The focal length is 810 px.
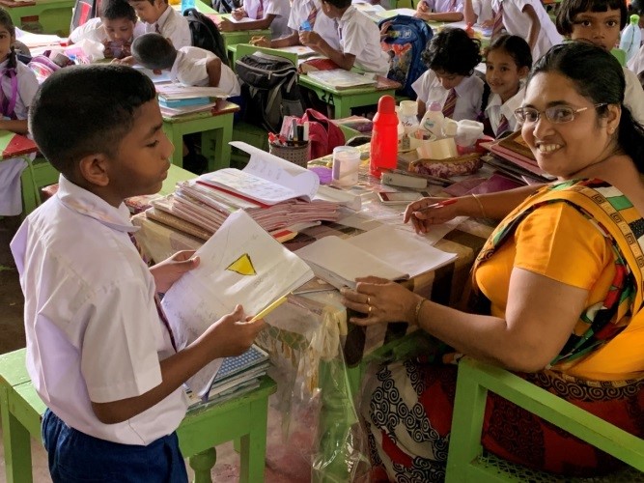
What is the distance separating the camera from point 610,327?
153 cm

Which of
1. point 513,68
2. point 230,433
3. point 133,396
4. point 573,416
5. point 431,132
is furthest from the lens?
point 513,68

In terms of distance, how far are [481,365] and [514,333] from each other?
0.42 ft

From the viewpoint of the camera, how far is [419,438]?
5.82 feet

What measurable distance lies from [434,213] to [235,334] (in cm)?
80

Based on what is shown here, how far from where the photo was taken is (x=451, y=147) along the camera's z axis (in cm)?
244

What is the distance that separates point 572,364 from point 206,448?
0.76 m

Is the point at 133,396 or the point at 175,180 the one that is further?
the point at 175,180

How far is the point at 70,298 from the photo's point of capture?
3.82ft

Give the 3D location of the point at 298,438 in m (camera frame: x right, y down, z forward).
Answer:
(-0.07, 0.56, 2.32)

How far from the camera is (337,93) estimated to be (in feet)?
13.0

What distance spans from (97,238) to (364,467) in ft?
2.89

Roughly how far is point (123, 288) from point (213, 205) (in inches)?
28.6

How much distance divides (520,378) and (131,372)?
0.77 metres

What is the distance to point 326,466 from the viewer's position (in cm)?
179

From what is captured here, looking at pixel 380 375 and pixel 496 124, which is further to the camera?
pixel 496 124

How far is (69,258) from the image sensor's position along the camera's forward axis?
1.18m

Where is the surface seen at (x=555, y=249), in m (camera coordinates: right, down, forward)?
(0.42, 0.01, 1.47)

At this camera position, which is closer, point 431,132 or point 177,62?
point 431,132

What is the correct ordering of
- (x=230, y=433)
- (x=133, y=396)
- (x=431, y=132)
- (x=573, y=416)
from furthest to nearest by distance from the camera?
1. (x=431, y=132)
2. (x=230, y=433)
3. (x=573, y=416)
4. (x=133, y=396)

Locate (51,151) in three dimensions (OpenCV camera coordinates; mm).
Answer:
(-409, -136, 1230)

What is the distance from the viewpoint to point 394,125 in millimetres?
2320

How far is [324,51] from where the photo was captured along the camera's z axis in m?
4.52
